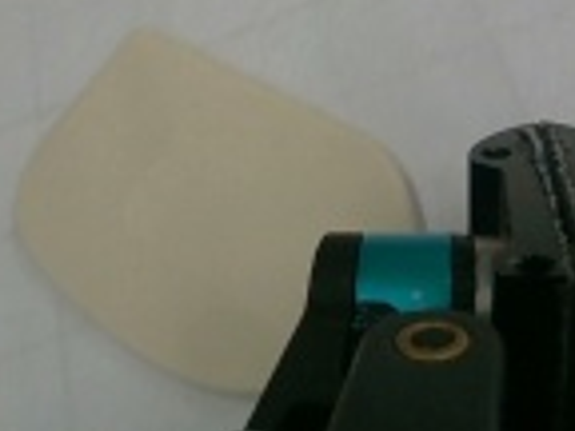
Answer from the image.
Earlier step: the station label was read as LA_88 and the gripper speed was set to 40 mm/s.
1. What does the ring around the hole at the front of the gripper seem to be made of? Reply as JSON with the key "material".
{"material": "brass-coloured metal"}
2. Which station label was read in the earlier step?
LA_88
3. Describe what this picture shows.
A flat, pale object with rounded edges and a pointed corner lies on a light surface, with part of a dark gripper in the lower right.
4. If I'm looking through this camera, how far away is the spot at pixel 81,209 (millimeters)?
139 mm.
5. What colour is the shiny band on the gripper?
The shiny band is teal.
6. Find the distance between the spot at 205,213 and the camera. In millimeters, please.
130 mm.
